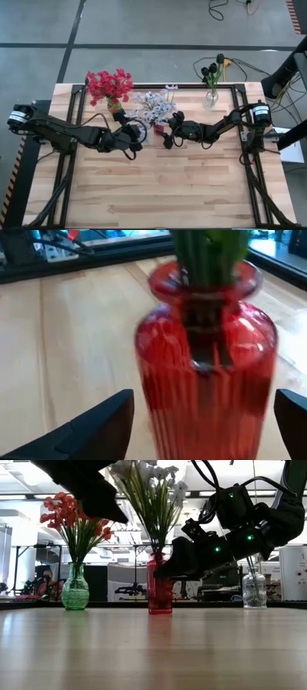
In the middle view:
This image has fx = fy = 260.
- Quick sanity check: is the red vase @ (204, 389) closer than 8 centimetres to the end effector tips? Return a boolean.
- True
